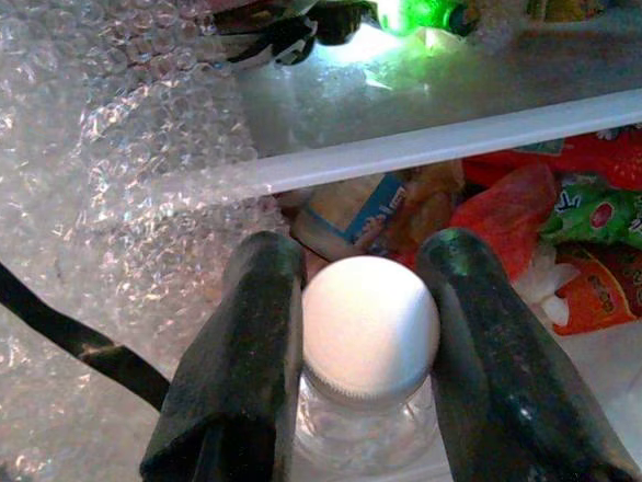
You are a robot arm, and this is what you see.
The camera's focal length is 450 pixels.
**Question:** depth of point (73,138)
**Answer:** about 0.154 m

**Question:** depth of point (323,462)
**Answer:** about 0.114 m

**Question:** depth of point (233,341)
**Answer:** about 0.064 m

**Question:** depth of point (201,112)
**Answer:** about 0.189 m

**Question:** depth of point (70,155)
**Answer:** about 0.153 m

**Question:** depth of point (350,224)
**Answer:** about 0.414 m

